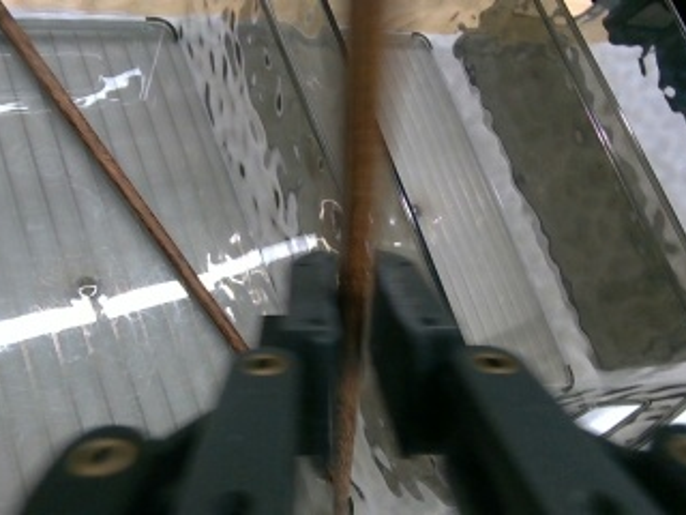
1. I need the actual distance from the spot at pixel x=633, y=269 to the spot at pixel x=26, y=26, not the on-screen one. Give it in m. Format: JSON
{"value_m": 0.319}
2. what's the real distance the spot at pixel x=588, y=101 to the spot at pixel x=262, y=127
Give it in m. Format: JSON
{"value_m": 0.199}
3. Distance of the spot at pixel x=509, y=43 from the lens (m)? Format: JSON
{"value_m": 0.308}
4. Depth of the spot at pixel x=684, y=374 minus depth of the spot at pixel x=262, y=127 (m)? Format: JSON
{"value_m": 0.052}
